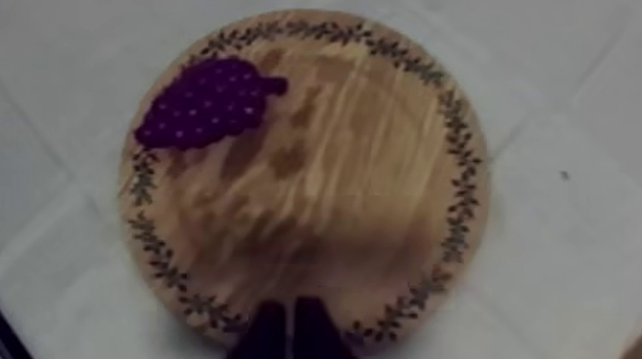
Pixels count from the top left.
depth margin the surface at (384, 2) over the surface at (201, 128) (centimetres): 7
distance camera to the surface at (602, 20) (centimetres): 51
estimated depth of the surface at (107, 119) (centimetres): 49
